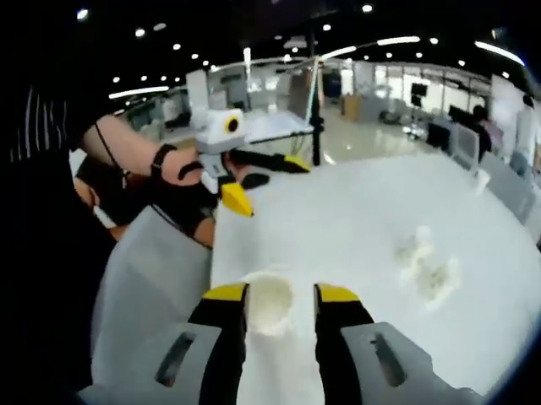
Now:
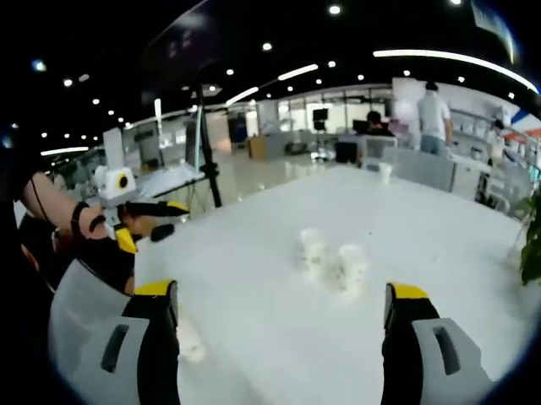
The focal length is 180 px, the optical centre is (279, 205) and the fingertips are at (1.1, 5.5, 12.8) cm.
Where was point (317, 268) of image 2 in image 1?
[417, 269]
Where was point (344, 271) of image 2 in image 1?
[443, 283]
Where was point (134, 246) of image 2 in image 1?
[248, 207]
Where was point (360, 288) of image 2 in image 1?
[443, 301]
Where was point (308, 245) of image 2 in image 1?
[418, 242]
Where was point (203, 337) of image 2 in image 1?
[286, 307]
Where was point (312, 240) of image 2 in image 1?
[423, 239]
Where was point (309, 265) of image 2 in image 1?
[411, 263]
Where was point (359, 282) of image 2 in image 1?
[447, 295]
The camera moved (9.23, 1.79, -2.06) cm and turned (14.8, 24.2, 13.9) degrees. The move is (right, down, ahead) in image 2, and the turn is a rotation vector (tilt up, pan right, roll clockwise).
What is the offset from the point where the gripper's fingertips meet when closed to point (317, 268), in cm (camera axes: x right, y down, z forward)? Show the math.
Same point in image 1: (417, 269)
Lens distortion: too large to triangulate
Estimated depth ≈ 32.7 cm
Right of the camera ≈ 7.2 cm
Down from the camera ≈ 12.2 cm
Offset = (right, down, depth) - fingertips = (7.2, 12.2, 32.7) - (1.1, 5.5, 12.8) = (6.1, 6.7, 19.9) cm
Between the fingers? no
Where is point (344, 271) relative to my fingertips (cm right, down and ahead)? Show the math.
Same point in image 1: (443, 283)
Lens distortion: too large to triangulate
Estimated depth ≈ 25.9 cm
Right of the camera ≈ 10.2 cm
Down from the camera ≈ 10.5 cm
Offset = (right, down, depth) - fingertips = (10.2, 10.5, 25.9) - (1.1, 5.5, 12.8) = (9.1, 5.0, 13.1) cm
Between the fingers? no
